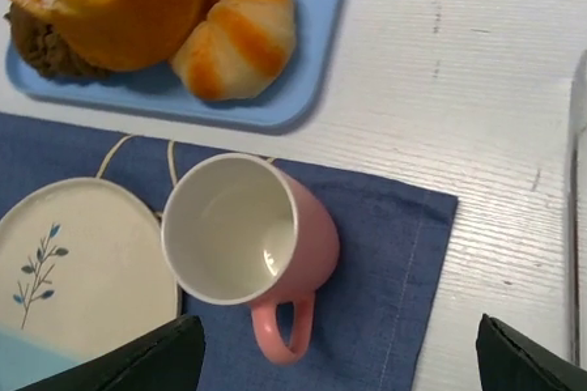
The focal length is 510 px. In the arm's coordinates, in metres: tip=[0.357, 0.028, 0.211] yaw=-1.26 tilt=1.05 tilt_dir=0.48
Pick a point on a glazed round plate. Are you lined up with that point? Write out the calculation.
Glazed round plate: at (75, 281)
Spot straight below the gripper: (434, 337)
Error right in the picture ≈ -0.292 m
Error up in the picture ≈ 0.043 m
Picture right, in the arm's axes = (cos(yaw), sin(yaw)) = (cos(-1.26), sin(-1.26)) = (0.306, -0.952)
Picture up, in the arm's axes = (-sin(yaw), cos(yaw)) = (0.952, 0.306)
Move = error right × picture right + error up × picture up = -0.292 × (0.306, -0.952) + 0.043 × (0.952, 0.306) = (-0.048, 0.291) m
Goal = tip + move = (0.357, 0.028) + (-0.048, 0.291) = (0.309, 0.319) m
Distance to move = √((-0.048)² + 0.291²) = 0.295 m
Lined up (within 0.02 m)? 0.295 ≥ 0.02, so no
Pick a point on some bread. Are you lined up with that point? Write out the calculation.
Bread: at (239, 47)
Spot straight below the gripper: (434, 337)
Error right in the picture ≈ -0.122 m
Error up in the picture ≈ 0.193 m
Picture right, in the arm's axes = (cos(yaw), sin(yaw)) = (cos(-1.26), sin(-1.26)) = (0.306, -0.952)
Picture up, in the arm's axes = (-sin(yaw), cos(yaw)) = (0.952, 0.306)
Move = error right × picture right + error up × picture up = -0.122 × (0.306, -0.952) + 0.193 × (0.952, 0.306) = (0.146, 0.175) m
Goal = tip + move = (0.357, 0.028) + (0.146, 0.175) = (0.503, 0.203) m
Distance to move = √(0.146² + 0.175²) = 0.228 m
Lined up (within 0.02 m)? 0.228 ≥ 0.02, so no
